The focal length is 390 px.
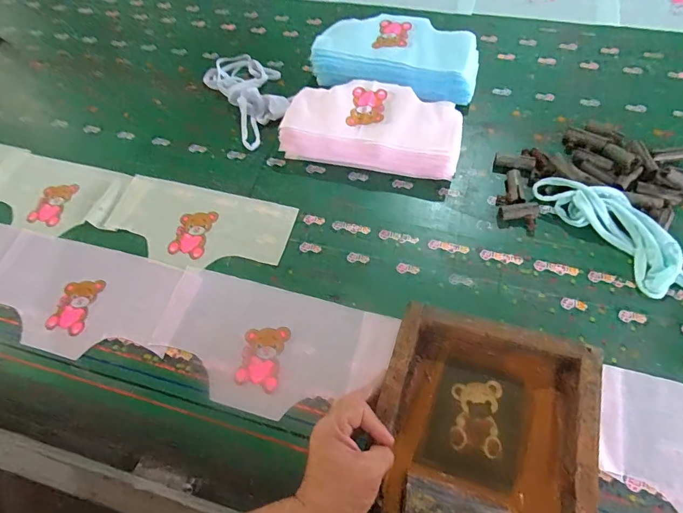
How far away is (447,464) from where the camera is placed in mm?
477

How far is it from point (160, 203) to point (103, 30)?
0.60 metres

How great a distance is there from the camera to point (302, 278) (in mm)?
601

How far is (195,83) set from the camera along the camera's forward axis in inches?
32.62

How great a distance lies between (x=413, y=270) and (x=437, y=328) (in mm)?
103

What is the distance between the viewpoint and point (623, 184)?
0.62m

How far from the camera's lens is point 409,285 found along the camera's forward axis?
577mm

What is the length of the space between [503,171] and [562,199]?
0.10 meters

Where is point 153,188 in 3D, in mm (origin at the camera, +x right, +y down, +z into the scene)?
(-323, -117, 678)

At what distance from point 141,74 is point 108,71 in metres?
0.08

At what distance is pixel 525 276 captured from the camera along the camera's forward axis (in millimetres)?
571

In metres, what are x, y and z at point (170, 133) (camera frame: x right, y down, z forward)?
(-0.335, -0.240, 0.772)

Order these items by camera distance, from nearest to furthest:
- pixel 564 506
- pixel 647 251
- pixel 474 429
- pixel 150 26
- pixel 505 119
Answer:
pixel 564 506 < pixel 474 429 < pixel 647 251 < pixel 505 119 < pixel 150 26

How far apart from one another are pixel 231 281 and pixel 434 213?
1.103 ft

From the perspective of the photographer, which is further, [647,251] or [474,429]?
[647,251]

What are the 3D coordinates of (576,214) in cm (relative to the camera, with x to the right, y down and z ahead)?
(35.4, -6.4, 59.4)

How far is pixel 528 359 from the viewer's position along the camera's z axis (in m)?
0.51

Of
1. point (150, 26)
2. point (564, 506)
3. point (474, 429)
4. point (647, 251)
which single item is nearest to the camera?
point (564, 506)

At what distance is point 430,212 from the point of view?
63.8cm

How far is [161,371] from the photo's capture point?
0.54 meters

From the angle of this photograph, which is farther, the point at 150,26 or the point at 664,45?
the point at 150,26

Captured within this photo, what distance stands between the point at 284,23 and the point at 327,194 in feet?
1.68

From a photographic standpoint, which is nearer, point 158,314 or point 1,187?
point 158,314
